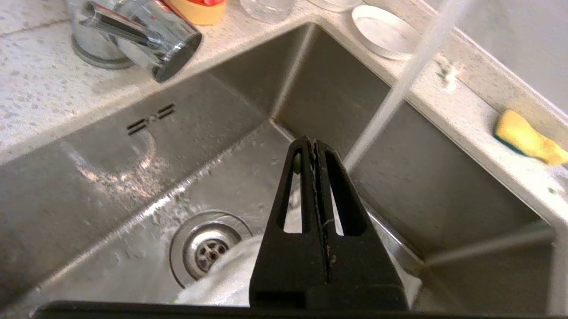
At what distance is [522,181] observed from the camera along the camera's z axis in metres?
0.354

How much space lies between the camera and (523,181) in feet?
1.162

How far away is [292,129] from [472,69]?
29.5 cm

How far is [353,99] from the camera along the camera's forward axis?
427 mm

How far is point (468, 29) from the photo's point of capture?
15.96 inches

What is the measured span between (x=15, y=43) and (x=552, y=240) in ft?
1.905

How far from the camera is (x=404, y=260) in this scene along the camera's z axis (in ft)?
1.683

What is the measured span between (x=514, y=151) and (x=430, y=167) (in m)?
0.105

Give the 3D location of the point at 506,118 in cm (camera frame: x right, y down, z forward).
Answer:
(30.8, -5.8, 39.3)

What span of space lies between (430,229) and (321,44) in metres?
0.351

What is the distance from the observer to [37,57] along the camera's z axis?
21.5 centimetres

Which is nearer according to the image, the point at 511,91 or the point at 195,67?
the point at 195,67

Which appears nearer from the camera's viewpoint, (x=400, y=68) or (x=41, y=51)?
(x=41, y=51)

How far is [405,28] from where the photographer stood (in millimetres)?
430

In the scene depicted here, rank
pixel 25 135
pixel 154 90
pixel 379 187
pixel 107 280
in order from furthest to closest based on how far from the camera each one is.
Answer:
pixel 379 187 → pixel 107 280 → pixel 154 90 → pixel 25 135

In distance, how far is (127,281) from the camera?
343 mm

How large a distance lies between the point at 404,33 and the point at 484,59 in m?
0.117

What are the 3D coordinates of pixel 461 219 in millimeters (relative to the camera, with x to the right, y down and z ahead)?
(268, 92, 432)

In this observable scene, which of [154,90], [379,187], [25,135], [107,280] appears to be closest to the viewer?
[25,135]

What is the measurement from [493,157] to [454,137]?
0.052 m

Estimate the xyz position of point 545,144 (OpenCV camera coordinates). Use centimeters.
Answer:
(35.3, -2.0, 38.4)

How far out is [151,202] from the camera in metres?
0.390
